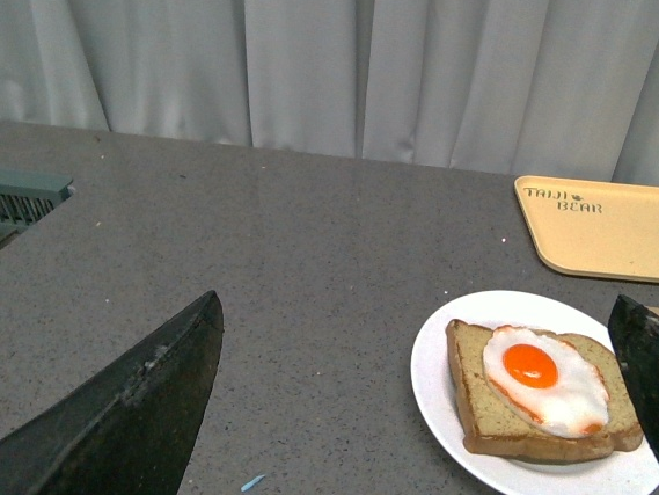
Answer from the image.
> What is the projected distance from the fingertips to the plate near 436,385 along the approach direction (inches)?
6.9 in
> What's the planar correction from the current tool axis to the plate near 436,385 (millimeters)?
right: 43 mm, down: 230 mm
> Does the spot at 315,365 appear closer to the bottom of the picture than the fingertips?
yes
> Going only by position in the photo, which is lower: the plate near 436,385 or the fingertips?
the plate near 436,385
